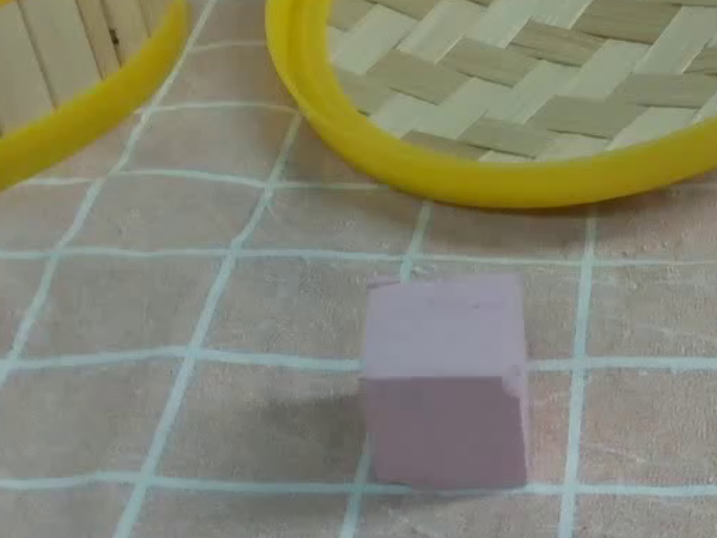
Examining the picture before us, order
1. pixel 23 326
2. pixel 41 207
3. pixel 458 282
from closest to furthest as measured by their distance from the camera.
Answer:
1. pixel 458 282
2. pixel 23 326
3. pixel 41 207

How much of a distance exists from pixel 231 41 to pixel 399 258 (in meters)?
0.15

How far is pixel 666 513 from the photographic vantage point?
273 mm

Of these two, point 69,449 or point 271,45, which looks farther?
point 271,45

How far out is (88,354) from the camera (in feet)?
1.14

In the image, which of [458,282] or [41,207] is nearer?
[458,282]

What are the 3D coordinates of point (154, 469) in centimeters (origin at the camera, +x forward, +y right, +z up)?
(31.0, -4.7, -4.7)

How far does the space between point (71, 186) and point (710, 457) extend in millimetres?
217

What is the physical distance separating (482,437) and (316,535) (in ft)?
0.14

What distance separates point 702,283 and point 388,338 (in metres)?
0.10

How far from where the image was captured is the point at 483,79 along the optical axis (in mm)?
417

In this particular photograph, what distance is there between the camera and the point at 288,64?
0.43 metres

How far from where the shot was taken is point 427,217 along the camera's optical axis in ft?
1.22

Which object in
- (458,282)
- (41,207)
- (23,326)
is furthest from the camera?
(41,207)

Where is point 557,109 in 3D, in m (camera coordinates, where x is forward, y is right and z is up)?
(0.391, 0.060, 0.049)

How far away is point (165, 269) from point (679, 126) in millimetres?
149

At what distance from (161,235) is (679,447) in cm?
16.8

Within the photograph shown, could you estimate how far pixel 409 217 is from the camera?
0.37 meters

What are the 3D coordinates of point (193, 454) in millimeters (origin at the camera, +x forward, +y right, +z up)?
(311, -38, -44)

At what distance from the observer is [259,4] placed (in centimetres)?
49.5

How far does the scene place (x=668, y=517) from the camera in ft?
0.89

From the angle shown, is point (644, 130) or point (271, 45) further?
point (271, 45)

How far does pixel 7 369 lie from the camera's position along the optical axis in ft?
1.14
